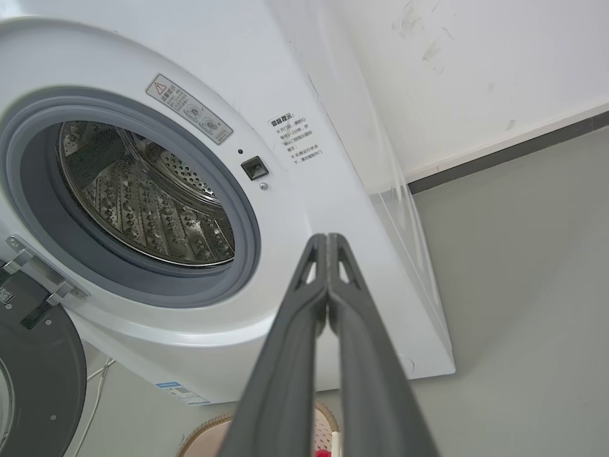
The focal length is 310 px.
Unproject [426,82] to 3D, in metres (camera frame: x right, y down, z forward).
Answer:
(0.313, -0.374, 0.774)

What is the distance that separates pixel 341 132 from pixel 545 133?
2.618ft

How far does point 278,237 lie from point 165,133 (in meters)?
0.169

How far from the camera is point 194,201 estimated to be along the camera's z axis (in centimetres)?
88.5

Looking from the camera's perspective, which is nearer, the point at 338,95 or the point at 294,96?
the point at 294,96

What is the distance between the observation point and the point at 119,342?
23.22 inches

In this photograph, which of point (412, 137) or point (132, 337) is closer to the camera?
point (132, 337)

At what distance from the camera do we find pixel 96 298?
54.4cm

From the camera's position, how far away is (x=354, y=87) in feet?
1.632

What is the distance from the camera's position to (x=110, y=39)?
27.1 centimetres

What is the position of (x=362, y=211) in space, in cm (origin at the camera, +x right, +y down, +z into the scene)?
(6.2, -1.8, 32.8)

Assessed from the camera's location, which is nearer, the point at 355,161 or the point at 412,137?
the point at 355,161

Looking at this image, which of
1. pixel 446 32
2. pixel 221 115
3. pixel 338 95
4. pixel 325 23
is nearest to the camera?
pixel 221 115

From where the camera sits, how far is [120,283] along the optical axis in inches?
20.27

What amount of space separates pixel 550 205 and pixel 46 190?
0.966m

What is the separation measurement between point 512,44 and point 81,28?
0.836 metres

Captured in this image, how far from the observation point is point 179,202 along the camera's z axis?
2.767 feet

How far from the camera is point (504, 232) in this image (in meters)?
0.695

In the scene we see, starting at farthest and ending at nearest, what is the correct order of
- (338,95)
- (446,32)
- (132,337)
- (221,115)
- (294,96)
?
(446,32)
(132,337)
(338,95)
(221,115)
(294,96)

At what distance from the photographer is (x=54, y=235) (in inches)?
18.38

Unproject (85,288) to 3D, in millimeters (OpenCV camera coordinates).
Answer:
(-362, 99, 531)

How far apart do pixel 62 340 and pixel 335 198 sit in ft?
1.645

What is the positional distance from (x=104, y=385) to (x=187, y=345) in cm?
76.0
